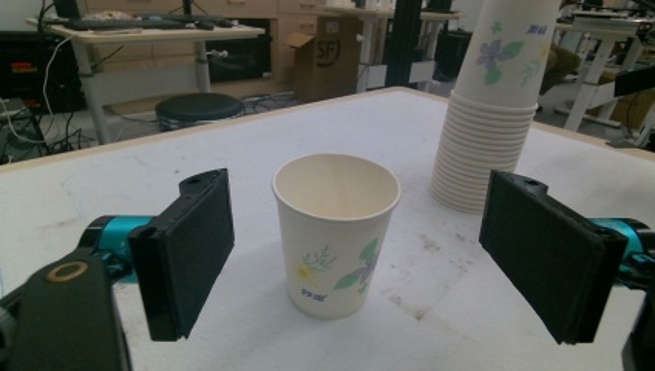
Question: Which one is less deep in the scene, pixel x=461, y=119 or the single paper cup @ x=335, y=232?
Answer: The single paper cup @ x=335, y=232.

Question: Find the depth of pixel x=428, y=59.
Answer: 271.7 cm.

Question: Pick the nearer of pixel x=175, y=272 and pixel x=637, y=124.
Answer: Pixel x=175, y=272.

Question: How far would I have to move to get from pixel x=175, y=272 to the single paper cup @ x=335, y=232 in a straight line?
Answer: 9.4 cm.

Question: Depth reading at pixel x=470, y=65?
Answer: 27.6 cm.

Question: Report the depth difference of pixel x=323, y=96 with respect to pixel x=268, y=296.
Answer: 251.1 cm.

Question: How distant is pixel x=428, y=59 from pixel x=470, y=65?
Answer: 270.3 cm.

